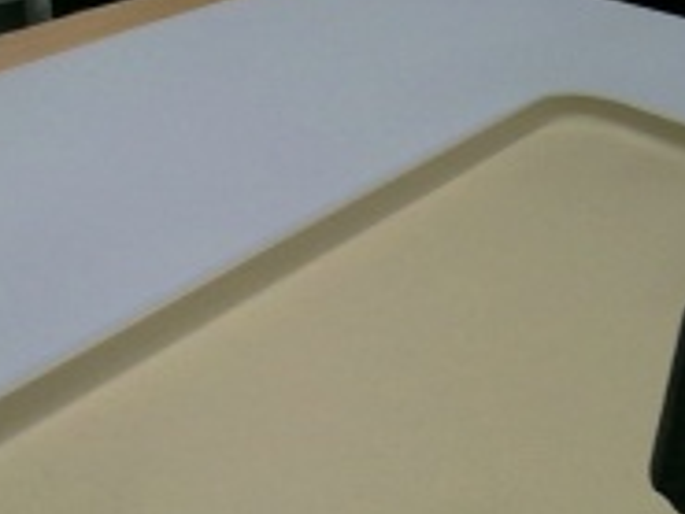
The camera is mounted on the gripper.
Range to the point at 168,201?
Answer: It's 34.3 centimeters away.
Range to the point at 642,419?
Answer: It's 27.3 centimeters away.
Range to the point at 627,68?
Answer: It's 54.7 centimeters away.
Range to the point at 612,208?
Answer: It's 38.4 centimeters away.
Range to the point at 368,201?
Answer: It's 33.5 centimeters away.
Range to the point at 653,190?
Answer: It's 40.1 centimeters away.
